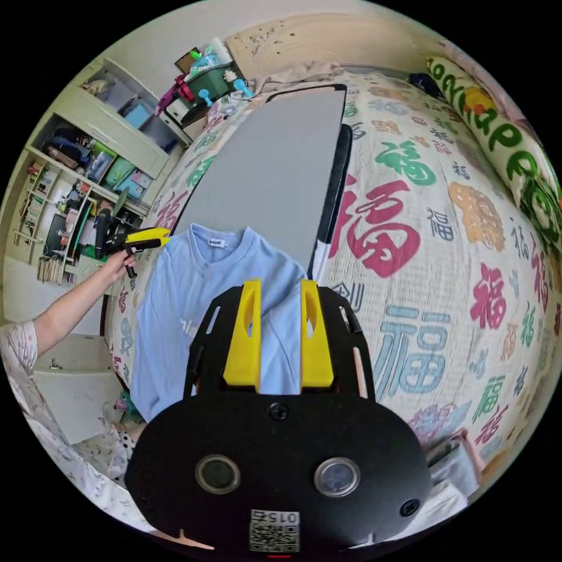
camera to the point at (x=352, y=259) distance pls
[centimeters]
~32.3 cm
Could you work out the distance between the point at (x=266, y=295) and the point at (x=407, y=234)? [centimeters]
~33.8 cm
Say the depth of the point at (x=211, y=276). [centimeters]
~41.3 cm
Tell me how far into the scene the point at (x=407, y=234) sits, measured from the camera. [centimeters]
~28.9 cm
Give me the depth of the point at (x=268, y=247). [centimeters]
~36.6 cm
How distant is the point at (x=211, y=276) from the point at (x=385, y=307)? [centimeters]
~41.7 cm
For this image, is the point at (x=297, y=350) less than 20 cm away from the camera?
no
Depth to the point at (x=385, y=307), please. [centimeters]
~28.6 cm
